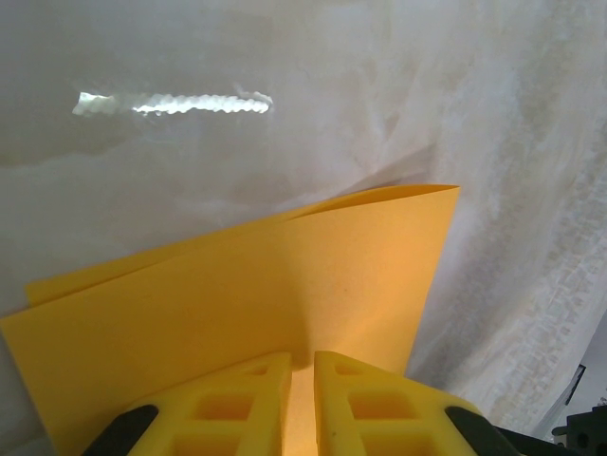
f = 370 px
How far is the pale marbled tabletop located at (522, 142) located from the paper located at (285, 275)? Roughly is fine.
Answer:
4 inches
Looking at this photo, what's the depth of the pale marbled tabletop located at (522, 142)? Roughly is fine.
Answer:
5 inches
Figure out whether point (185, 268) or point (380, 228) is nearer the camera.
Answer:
point (185, 268)
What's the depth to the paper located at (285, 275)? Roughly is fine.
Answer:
3 inches
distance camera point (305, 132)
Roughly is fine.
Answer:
3 inches
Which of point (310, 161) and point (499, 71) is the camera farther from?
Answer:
point (499, 71)
